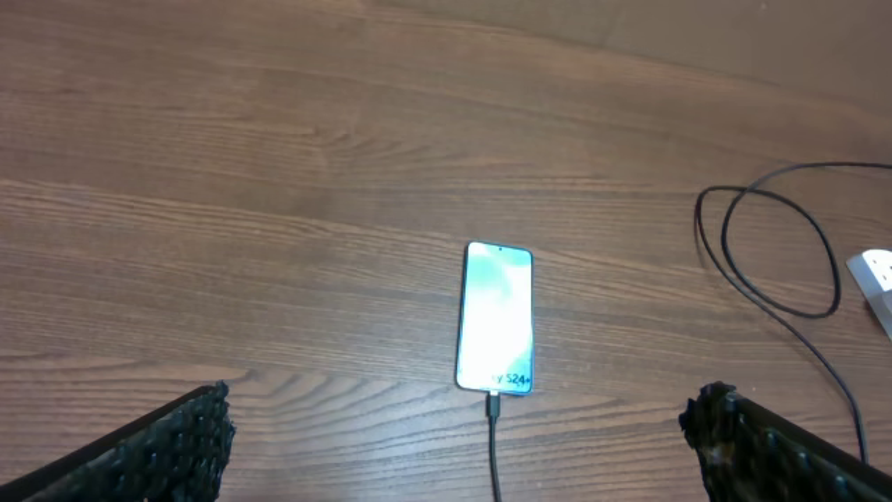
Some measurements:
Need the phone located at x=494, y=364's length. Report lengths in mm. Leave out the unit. 156
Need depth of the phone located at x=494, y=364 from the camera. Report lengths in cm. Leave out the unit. 45
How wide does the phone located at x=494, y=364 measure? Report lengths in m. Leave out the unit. 0.08
